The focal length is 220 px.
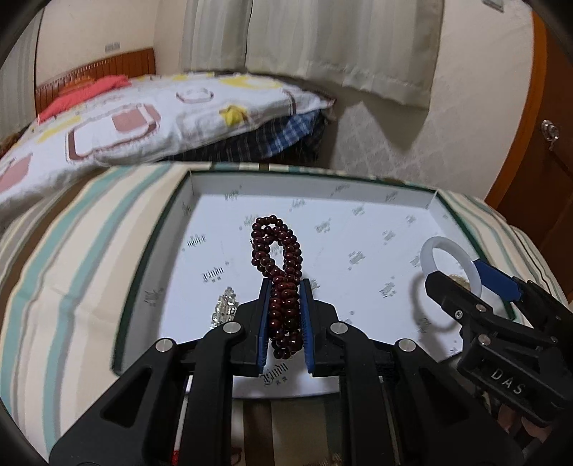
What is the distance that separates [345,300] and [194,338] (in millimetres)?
117

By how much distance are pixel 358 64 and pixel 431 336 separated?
2.793 feet

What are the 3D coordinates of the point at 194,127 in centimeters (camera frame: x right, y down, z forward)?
(-23.1, -26.1, 47.8)

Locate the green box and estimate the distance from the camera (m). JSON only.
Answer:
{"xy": [154, 247], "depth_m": 0.149}

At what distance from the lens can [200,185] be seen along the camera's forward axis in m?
0.235

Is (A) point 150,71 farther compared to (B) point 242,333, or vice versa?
(A) point 150,71

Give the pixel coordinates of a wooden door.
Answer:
[537, 143]

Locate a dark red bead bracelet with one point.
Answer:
(278,251)

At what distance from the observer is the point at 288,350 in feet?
0.318

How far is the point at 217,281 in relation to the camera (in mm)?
166

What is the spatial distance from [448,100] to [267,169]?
29.00 inches

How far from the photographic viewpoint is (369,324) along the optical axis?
0.152 metres

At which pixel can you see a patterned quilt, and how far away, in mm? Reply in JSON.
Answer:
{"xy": [143, 118], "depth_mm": 425}

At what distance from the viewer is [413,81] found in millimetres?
488

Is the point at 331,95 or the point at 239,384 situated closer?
the point at 239,384

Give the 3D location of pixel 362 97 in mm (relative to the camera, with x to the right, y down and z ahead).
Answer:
(295, -520, 708)

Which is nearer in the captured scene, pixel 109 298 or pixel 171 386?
pixel 171 386

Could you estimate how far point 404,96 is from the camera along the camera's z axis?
0.531 meters

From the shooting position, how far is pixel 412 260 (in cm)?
20.6

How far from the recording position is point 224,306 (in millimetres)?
146
